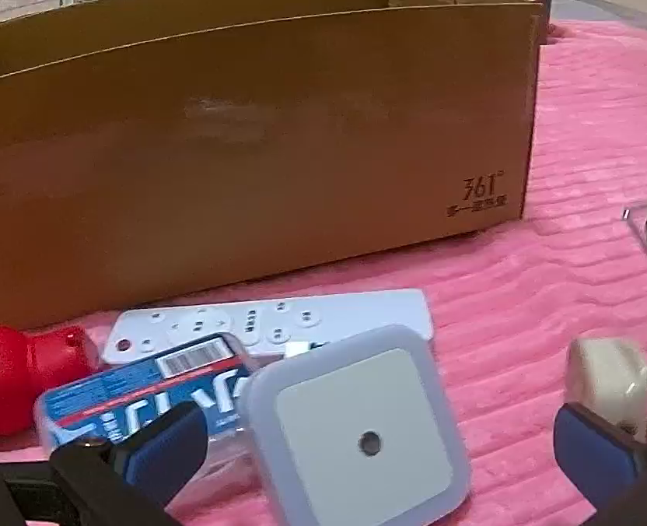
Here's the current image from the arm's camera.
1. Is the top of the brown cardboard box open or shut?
Open
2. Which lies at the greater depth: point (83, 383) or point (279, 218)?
Point (279, 218)
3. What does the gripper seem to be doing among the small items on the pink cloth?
Reaching in to pick up an item
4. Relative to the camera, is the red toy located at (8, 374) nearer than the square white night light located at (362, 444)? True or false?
False
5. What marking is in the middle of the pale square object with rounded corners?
It has a small dark round spot in its center.
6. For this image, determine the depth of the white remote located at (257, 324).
25.5 cm
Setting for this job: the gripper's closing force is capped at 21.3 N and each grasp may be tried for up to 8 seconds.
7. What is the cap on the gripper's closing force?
21.3 N
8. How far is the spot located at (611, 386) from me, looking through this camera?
16.9 cm
